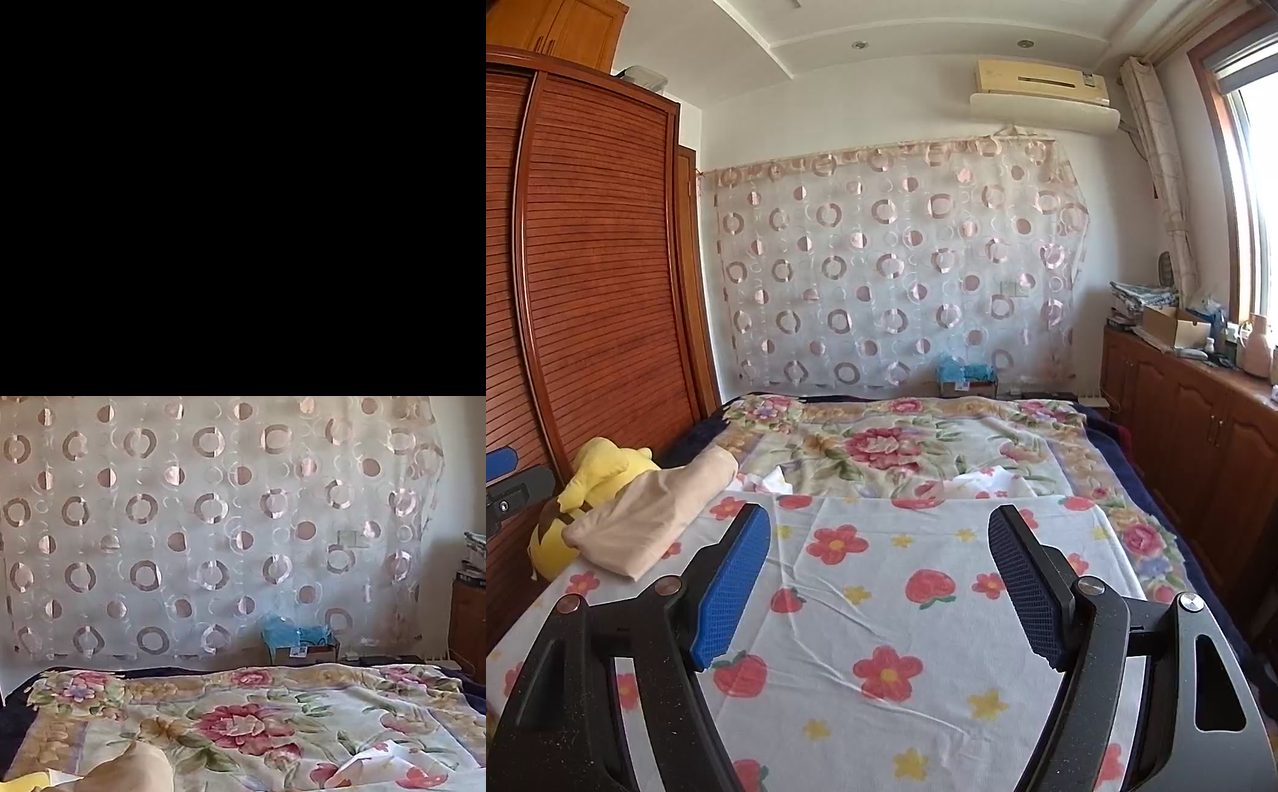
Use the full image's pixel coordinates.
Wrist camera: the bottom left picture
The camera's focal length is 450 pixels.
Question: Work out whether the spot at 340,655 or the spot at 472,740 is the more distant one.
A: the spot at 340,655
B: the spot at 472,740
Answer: A: the spot at 340,655

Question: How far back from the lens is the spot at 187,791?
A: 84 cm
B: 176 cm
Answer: A: 84 cm

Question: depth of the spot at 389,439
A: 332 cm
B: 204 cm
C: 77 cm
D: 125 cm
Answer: B: 204 cm

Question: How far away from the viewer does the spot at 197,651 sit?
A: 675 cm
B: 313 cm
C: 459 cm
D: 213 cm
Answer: D: 213 cm

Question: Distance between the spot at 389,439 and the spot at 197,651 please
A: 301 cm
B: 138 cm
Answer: B: 138 cm

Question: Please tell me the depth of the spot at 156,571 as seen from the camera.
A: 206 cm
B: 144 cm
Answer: A: 206 cm

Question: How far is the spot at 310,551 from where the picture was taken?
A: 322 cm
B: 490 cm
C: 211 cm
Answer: C: 211 cm

